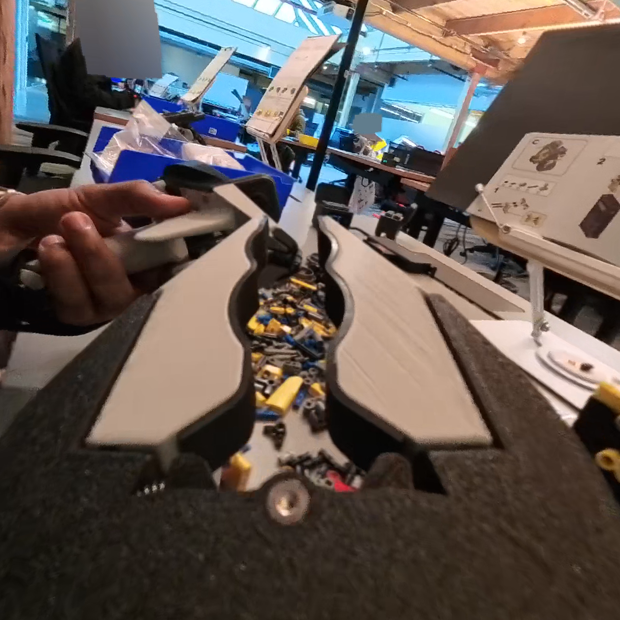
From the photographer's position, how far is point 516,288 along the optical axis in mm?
3347

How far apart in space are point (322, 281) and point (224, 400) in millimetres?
450

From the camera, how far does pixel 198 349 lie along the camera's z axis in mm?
81

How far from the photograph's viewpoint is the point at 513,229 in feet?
1.429

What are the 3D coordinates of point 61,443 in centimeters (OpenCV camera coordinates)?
(-4.1, 2.1, 6.5)

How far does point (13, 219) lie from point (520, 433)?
0.907 ft

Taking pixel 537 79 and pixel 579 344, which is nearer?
pixel 537 79

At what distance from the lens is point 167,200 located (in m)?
0.218

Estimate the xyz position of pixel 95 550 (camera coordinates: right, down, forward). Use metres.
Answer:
(-0.026, 0.029, 0.051)

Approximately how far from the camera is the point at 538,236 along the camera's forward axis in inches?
16.51

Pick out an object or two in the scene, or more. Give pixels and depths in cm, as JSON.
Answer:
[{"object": "open booklet", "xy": [585, 191], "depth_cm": 39.8}, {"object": "table", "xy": [511, 341], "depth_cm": 52.1}]

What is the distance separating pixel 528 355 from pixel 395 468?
503mm

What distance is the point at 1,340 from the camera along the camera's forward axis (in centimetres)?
27.0

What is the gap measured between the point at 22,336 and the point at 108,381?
266 millimetres

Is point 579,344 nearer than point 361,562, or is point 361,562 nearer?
point 361,562

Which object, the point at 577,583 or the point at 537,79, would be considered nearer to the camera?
the point at 577,583

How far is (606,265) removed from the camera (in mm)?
366

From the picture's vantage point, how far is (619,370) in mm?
541
